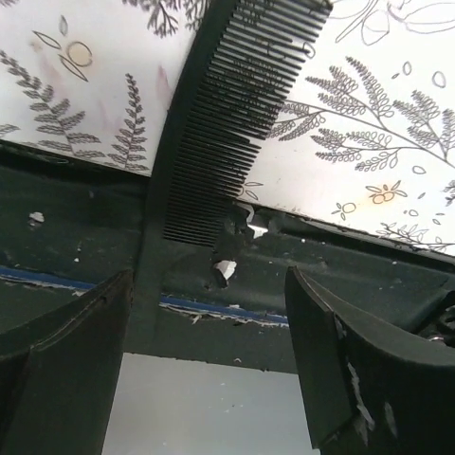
Q: Looking at the gripper, is the black comb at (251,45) off to its left or its right?
[A] left
[B] right
A: [B]
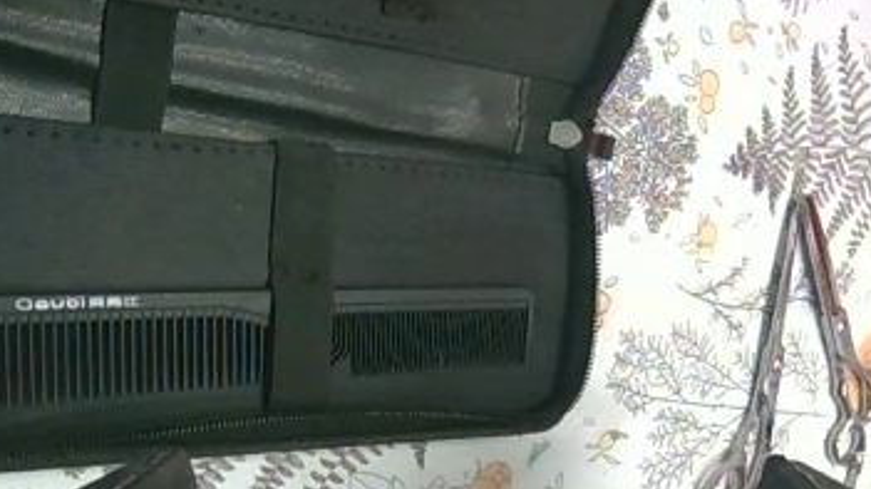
Q: Looking at the gripper, is the case off to its left or its right?
[A] left
[B] right
A: [A]
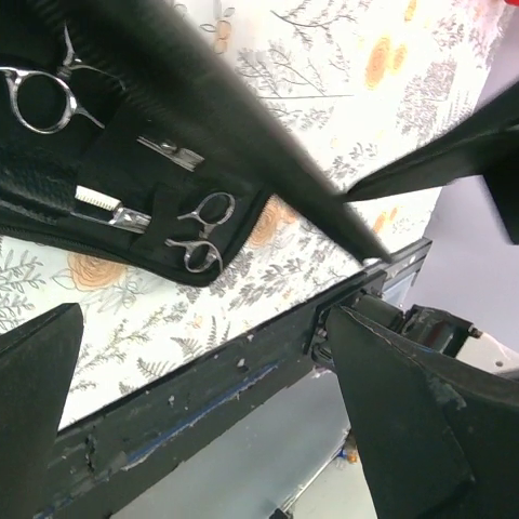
Q: Looking at the gripper, is the scissors at (16,76) off to its left or its right?
[A] right
[B] left
A: [B]
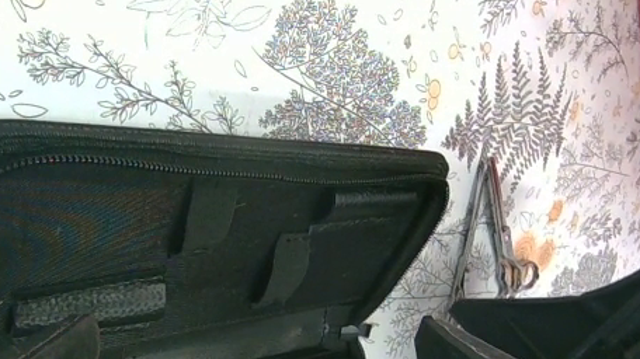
Q: Looking at the gripper, is the case at (232,261) off to its left or its right?
[A] right
[B] left
A: [B]
